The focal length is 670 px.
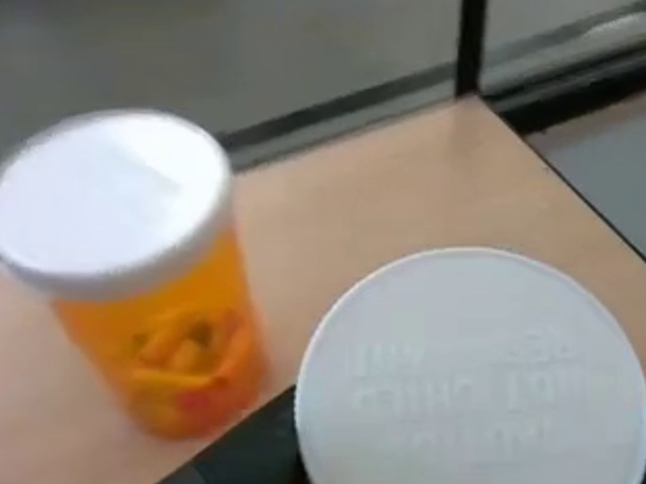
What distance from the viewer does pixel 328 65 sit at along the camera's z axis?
5.988 ft

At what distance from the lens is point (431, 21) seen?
6.293 ft

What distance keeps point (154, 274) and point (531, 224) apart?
0.407ft

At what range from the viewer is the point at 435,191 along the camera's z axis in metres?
0.215

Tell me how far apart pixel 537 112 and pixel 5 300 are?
8.73 inches

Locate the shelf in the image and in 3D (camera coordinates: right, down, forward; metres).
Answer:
(413, 183), at (0.030, -0.019, 0.218)

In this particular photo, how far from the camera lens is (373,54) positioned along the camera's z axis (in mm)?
1835

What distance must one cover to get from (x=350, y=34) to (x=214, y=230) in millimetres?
1883

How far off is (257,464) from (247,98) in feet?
5.706

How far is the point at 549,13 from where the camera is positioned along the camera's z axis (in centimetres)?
188.8

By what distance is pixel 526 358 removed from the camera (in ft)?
0.255

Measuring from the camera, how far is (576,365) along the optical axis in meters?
0.076

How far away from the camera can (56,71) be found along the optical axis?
1.935 meters

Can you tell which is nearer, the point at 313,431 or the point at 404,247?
the point at 313,431

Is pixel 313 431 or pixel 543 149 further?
pixel 543 149

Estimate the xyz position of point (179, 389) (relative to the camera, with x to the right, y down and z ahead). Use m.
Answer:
(-0.031, 0.032, 0.148)

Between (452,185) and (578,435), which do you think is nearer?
(578,435)

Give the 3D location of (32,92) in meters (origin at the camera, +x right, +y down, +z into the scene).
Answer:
(-0.754, -0.389, 1.879)

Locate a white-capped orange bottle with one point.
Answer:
[473,443]
